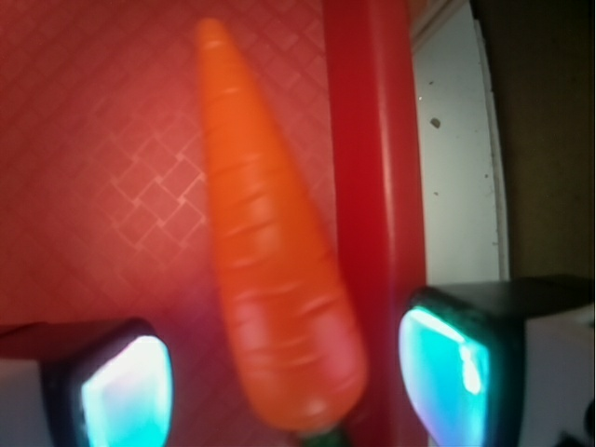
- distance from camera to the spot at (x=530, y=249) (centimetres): 9
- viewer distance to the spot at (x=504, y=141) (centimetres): 10
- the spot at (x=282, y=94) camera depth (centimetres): 9
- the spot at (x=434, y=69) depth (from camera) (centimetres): 10
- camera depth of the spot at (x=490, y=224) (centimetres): 10
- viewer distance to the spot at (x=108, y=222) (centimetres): 8
